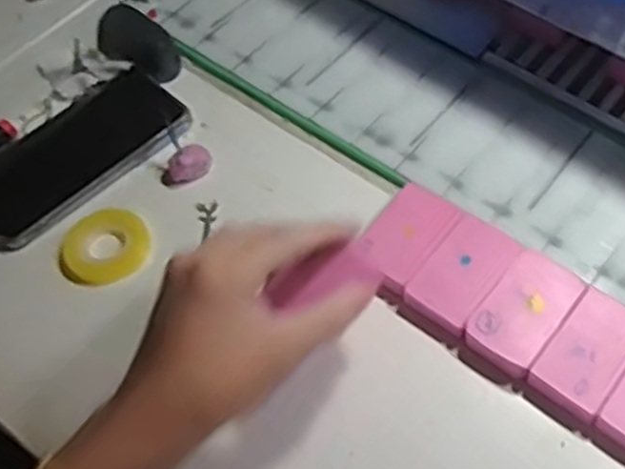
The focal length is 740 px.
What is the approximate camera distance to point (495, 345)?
0.412m

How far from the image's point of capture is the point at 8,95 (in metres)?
0.562

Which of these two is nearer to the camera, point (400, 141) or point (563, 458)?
point (563, 458)

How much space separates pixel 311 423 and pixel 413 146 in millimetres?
203

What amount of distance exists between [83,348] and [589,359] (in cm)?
30.3

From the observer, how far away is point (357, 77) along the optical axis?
21.66 inches

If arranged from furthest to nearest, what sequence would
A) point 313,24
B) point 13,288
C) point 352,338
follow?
point 313,24, point 13,288, point 352,338

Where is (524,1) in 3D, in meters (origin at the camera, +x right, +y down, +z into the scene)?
(0.131, -0.144, 0.441)

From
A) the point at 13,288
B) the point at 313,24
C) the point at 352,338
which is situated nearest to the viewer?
the point at 352,338

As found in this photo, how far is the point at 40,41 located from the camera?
56.1 cm

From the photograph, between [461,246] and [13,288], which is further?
[13,288]

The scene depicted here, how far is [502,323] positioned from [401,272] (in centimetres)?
7.0

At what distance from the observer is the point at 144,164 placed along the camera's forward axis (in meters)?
0.537

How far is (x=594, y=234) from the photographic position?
45.1 cm

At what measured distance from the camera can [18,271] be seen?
0.512 metres

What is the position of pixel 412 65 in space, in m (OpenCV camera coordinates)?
(0.076, -0.126, 0.549)

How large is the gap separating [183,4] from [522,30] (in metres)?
0.266

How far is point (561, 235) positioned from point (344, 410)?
0.175 metres

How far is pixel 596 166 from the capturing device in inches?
18.88

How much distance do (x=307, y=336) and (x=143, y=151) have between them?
22.6cm

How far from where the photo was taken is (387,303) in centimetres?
45.5

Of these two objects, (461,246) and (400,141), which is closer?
(461,246)

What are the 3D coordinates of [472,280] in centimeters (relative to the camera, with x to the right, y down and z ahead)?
(9.7, 2.8, 43.7)
